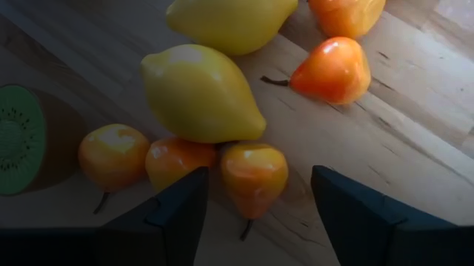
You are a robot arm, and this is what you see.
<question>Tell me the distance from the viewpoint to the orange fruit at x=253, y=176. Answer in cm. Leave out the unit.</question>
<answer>10.3</answer>
